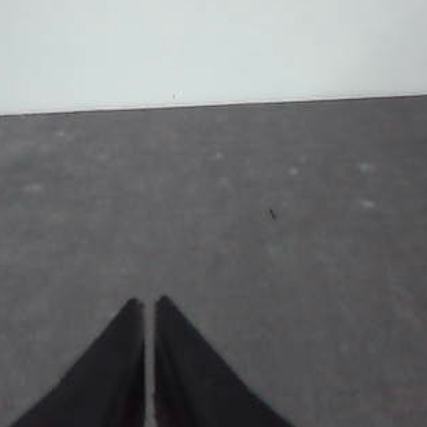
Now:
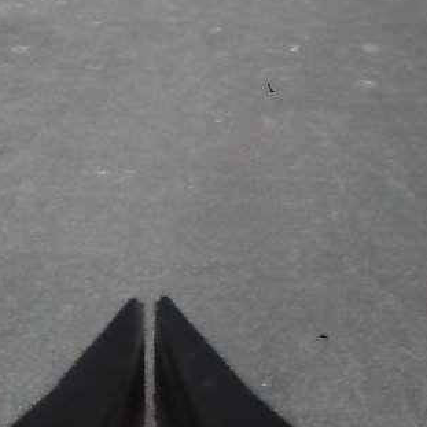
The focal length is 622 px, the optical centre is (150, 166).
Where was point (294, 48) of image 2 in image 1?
[293, 172]
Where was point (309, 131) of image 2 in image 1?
[313, 258]
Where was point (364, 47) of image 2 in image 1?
[360, 166]
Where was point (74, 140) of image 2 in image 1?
[86, 281]
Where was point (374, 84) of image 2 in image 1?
[372, 205]
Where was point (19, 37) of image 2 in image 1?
[32, 176]
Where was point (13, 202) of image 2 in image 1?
[28, 352]
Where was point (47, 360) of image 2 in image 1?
out of view
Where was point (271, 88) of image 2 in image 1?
[273, 214]
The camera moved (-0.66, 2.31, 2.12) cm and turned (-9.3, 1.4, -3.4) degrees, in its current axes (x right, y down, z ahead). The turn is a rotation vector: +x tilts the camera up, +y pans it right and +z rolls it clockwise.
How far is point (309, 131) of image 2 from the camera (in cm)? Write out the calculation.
Same point in image 1: (313, 258)
Lens distortion: small
Without the rotation = (313, 258) rotated by (9.3, -1.4, 3.4) degrees = (292, 165)
Disparity in y = 165 - 131 = 34 px
Pixels from centre = 165 - 166 = -1 px
Depth = (focal length · move down - pixels from centre · move ahead) / disparity = (622 · 2.31 - (-1) · 2.12) / 34 = (1436.82 - (-2.12)) / 34 = 1438.94 / 34 = 42.3 cm
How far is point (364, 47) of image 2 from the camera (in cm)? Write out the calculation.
Same point in image 1: (360, 166)
Lens distortion: small
Without the rotation = (360, 166) rotated by (9.3, -1.4, 3.4) degrees = (348, 77)
Disparity in y = 77 - 47 = 30 px
Pixels from centre = 77 - 166 = -89 px
Depth = (focal length · move down - pixels from centre · move ahead) / disparity = (622 · 2.31 - (-89) · 2.12) / 30 = (1436.82 - (-188.68)) / 30 = 1625.5 / 30 = 54.2 cm
